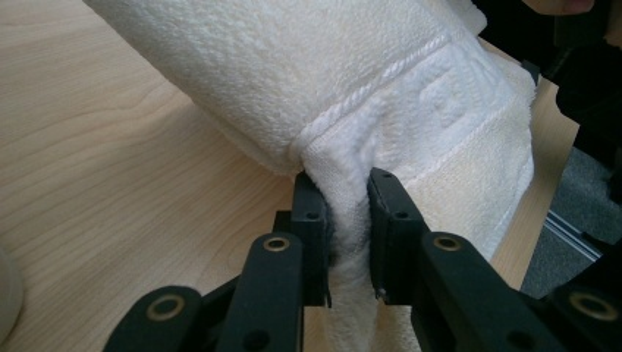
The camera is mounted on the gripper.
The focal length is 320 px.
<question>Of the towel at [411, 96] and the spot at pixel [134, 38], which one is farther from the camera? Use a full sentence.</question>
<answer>Checking the spot at pixel [134, 38] against the towel at [411, 96], the farther from the camera turns out to be the towel at [411, 96].</answer>
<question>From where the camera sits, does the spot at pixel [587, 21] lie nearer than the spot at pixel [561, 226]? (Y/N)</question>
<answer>Y</answer>
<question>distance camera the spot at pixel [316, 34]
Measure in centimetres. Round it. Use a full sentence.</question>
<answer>Looking through the camera, the spot at pixel [316, 34] is about 10cm away.</answer>
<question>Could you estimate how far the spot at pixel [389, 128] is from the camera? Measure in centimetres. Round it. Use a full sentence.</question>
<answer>The distance between the lens and the spot at pixel [389, 128] is 11cm.</answer>
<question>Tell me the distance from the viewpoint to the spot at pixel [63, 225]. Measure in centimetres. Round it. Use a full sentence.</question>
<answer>Looking through the camera, the spot at pixel [63, 225] is about 15cm away.</answer>
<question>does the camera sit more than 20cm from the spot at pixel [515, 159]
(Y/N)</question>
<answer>N</answer>
